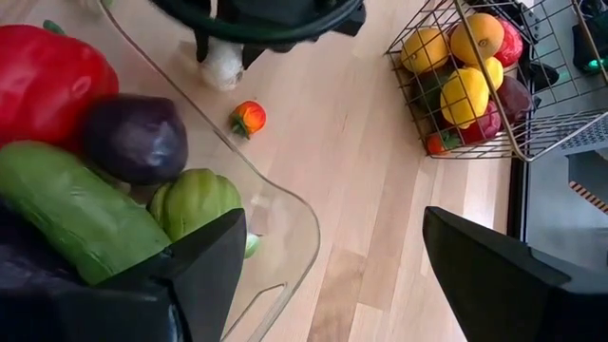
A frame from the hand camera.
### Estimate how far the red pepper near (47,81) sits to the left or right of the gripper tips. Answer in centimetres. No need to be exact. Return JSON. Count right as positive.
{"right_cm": -17}

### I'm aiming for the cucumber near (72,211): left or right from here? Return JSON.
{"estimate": "left"}

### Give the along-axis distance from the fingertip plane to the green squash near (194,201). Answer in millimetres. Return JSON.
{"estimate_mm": 105}

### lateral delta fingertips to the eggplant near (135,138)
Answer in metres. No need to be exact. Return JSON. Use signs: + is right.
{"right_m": -0.11}

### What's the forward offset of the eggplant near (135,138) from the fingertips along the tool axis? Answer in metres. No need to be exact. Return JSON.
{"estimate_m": 0.09}

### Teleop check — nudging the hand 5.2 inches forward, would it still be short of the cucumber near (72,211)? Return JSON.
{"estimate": false}

